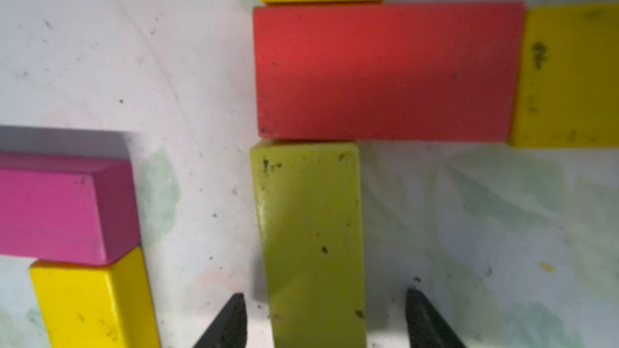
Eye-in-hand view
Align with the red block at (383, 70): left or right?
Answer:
Going by the photo, right.
